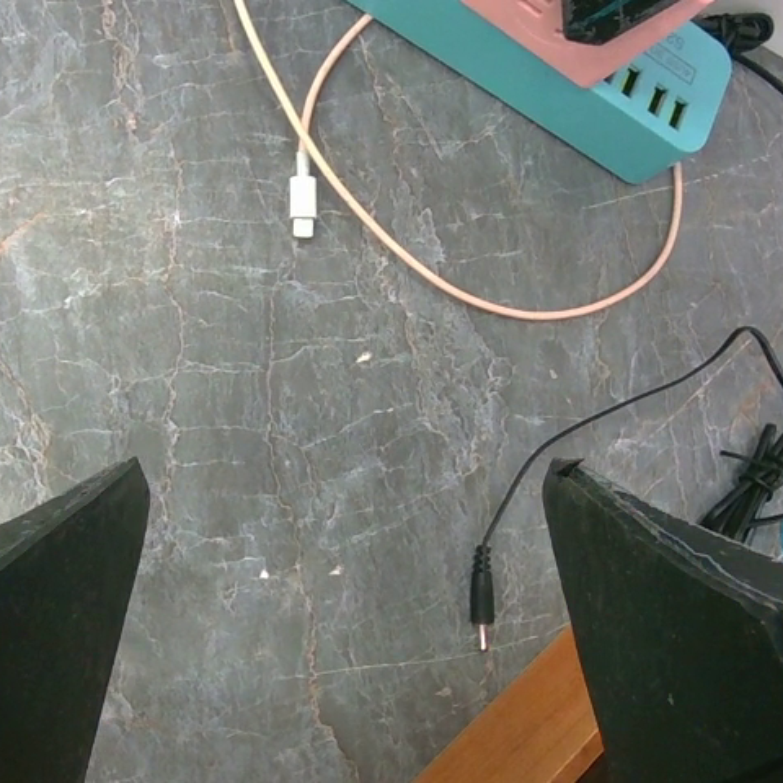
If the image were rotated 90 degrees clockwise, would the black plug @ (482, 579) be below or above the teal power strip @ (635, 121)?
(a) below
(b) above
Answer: (b)
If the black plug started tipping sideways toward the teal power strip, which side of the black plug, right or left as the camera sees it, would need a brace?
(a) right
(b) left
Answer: (a)
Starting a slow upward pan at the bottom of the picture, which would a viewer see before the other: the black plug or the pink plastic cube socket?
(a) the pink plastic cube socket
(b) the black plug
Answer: (b)
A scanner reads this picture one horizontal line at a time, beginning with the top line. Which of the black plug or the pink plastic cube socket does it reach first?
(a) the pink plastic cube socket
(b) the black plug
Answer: (a)
